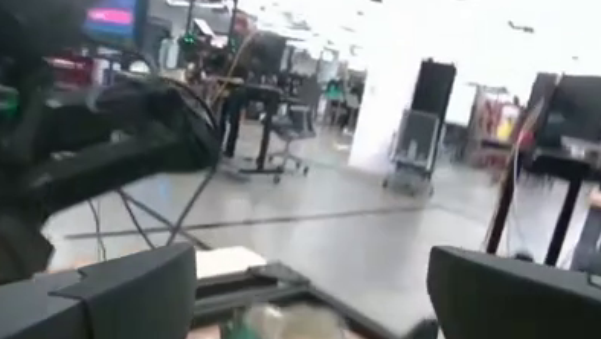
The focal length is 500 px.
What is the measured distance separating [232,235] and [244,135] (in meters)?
2.377

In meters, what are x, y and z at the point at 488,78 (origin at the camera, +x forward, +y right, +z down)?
(5.410, 1.994, -0.963)

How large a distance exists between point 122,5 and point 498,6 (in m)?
5.345

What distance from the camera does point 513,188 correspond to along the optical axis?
351.6cm

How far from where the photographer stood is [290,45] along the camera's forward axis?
18.680 feet

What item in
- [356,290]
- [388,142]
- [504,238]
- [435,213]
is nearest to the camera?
[356,290]

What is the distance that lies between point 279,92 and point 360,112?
1.059 metres

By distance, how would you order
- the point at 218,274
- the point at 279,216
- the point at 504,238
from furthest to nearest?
the point at 279,216 > the point at 504,238 > the point at 218,274

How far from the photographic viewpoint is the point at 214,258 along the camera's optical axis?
69.9cm

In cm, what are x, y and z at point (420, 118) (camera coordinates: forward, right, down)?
(573.6, 135.0, -57.7)

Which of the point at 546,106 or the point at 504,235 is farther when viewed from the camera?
the point at 504,235

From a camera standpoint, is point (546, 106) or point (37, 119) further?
point (546, 106)

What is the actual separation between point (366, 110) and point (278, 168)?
4.187 ft

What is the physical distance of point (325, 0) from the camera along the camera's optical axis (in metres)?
5.711

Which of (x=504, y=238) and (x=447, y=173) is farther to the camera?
(x=447, y=173)

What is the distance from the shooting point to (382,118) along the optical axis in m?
5.955

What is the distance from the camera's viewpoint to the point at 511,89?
17.337ft

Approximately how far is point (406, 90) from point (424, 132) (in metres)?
0.528

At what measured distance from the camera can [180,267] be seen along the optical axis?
9.1cm

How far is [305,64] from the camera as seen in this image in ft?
18.993

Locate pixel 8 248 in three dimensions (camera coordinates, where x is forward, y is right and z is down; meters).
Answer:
(0.343, -0.212, 0.057)

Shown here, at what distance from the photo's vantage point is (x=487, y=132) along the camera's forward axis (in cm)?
518.0

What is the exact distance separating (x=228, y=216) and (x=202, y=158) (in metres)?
3.489
